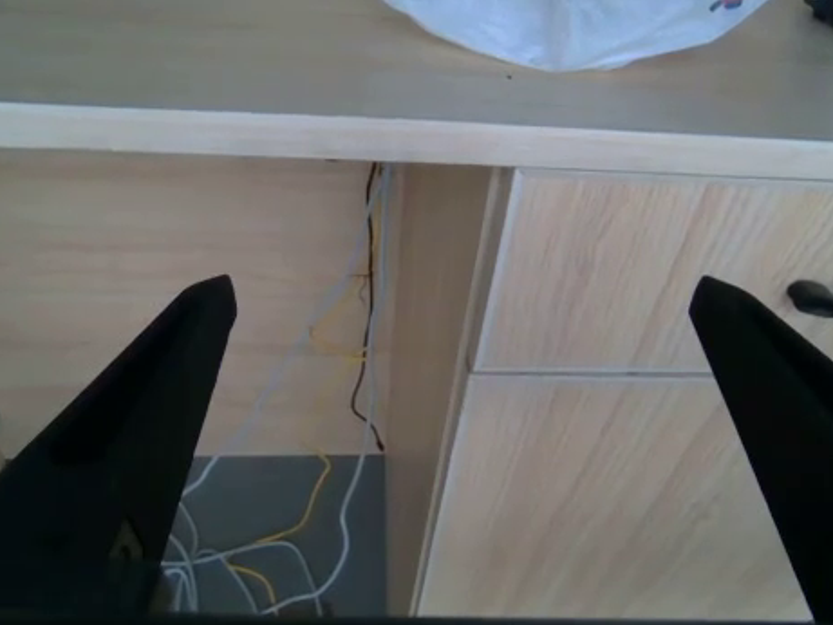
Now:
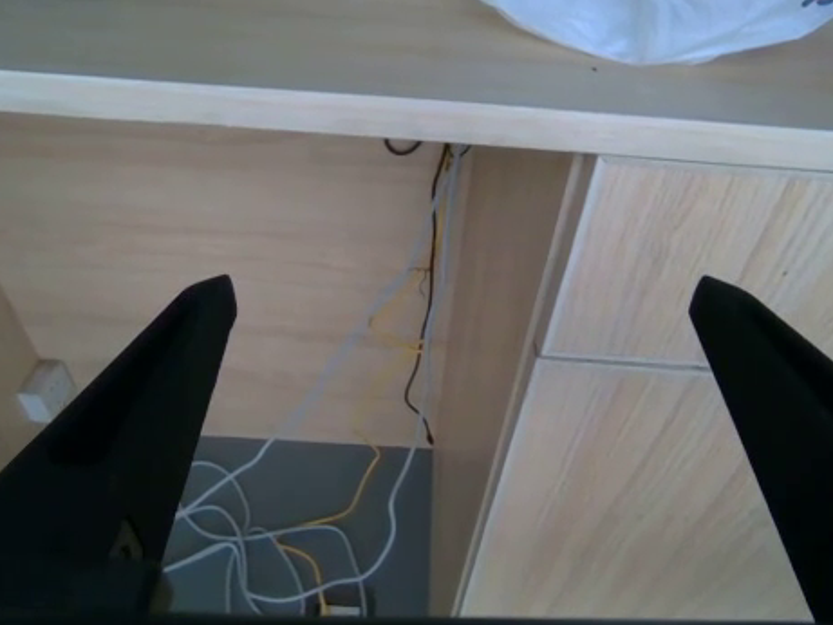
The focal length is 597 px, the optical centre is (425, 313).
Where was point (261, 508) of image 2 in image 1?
[209, 529]
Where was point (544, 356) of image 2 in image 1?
[477, 372]
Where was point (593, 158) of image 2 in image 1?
[511, 170]
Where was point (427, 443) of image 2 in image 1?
[377, 449]
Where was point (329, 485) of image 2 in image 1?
[280, 499]
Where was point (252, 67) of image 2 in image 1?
[140, 85]
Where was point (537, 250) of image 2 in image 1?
[464, 262]
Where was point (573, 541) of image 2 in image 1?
[522, 547]
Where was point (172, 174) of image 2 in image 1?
[90, 188]
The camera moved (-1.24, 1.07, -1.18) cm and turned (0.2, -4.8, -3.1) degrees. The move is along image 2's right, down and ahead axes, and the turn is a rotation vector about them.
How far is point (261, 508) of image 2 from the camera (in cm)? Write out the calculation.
Same point in image 1: (209, 529)
Lens distortion: small
Corrected for the turn = (209, 529) rotated by (-0.2, 4.8, 3.1) degrees = (253, 515)
Disparity in x = 253 − 261 = -8 px, too small to triangulate
Depth ≈ 104.1 cm
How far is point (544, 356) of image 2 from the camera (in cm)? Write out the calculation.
Same point in image 1: (477, 372)
Lens distortion: small
Corrected for the turn = (477, 372) rotated by (-0.2, 4.8, 3.1) degrees = (525, 379)
Disparity in y = 379 − 356 = 23 px
Pixels from centre = 379 − 313 = 66 px
Depth = (focal length × move down − pixels from centre × move ahead) / disparity = (597 × 1.07 − 66 × (-1.18)) / 23 = (638.79 − (-77.88)) / 23 = 716.67 / 23 = 31.2 cm
